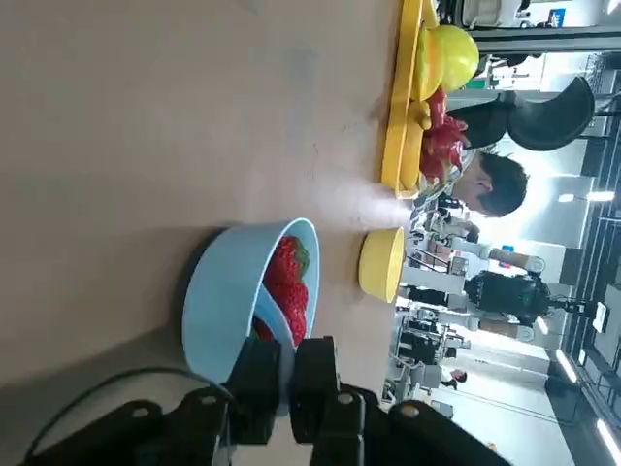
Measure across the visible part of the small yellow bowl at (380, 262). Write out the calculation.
Physical size ≈ 9.9 cm
Opposite edges: (375, 296), (385, 230)
Size in the image = √((385 − 375)² + (296 − 230)²) = 67 px
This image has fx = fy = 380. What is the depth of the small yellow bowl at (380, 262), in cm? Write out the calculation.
Distance from the camera = focal length × physical size / size in the image = 380 × 9.9 / 67 = 56.1 cm
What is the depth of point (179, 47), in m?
0.182
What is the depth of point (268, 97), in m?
0.262
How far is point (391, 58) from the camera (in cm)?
55.3
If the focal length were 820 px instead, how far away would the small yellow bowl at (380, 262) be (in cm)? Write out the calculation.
Distance from the camera = focal length × physical size / size in the image = 820 × 9.9 / 67 = 121.2 cm
